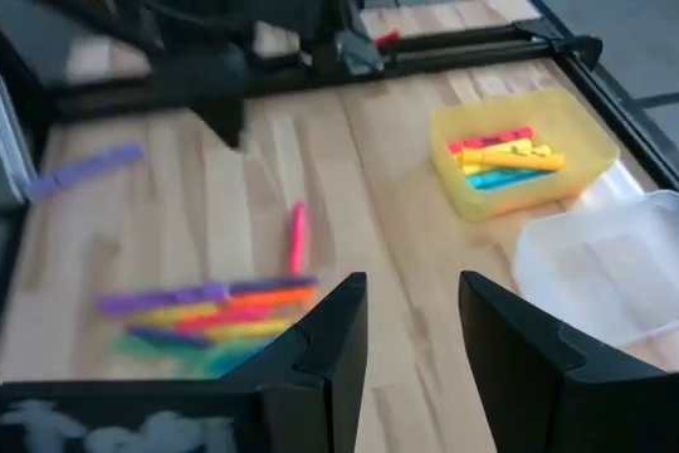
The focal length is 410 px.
From the camera's point of view, which way should the gripper move to get away from the orange marker at 299,295, right or left?
right

Which gripper side, right or left, should face away from the pink marker at 299,209 for a sideways push, as the camera sees it?
right

